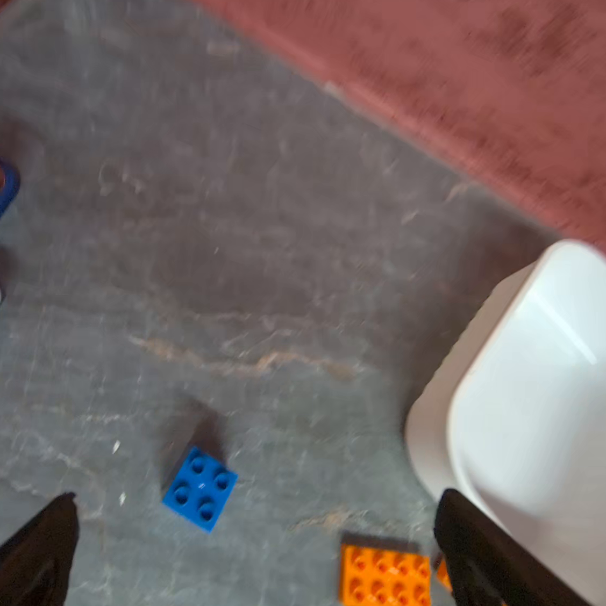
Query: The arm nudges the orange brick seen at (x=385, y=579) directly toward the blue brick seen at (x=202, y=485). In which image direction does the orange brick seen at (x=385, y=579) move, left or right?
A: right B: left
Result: B: left
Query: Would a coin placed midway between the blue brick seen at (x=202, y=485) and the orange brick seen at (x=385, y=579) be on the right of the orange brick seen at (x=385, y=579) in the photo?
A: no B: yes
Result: A: no
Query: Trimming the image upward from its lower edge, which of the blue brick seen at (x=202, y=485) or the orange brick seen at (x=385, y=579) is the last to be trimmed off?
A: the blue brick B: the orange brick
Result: A: the blue brick
